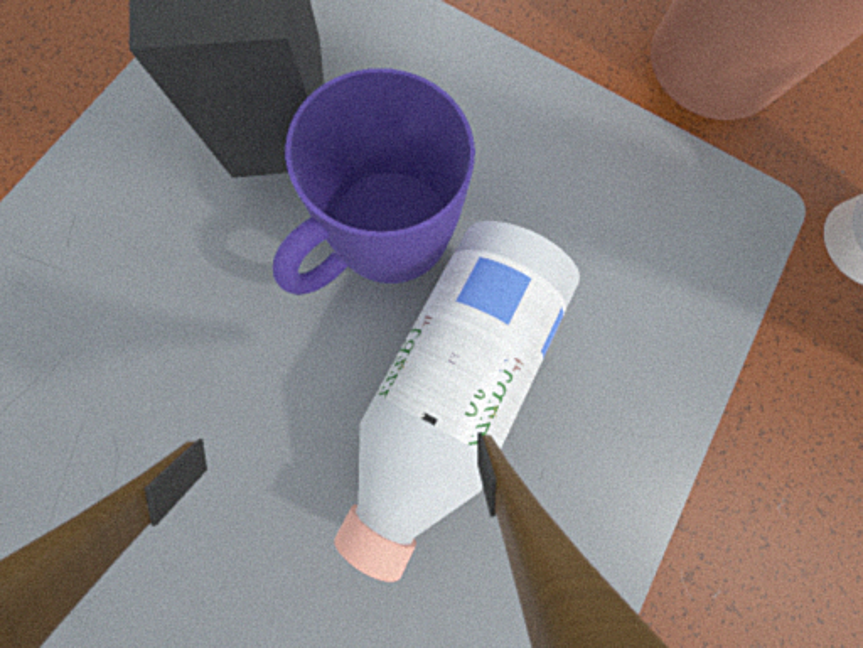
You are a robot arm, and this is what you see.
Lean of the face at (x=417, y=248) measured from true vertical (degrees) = 1
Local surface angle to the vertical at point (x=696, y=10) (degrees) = 3
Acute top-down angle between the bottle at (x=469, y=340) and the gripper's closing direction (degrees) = 61
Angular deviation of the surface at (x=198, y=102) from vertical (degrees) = 0
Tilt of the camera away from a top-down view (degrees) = 12
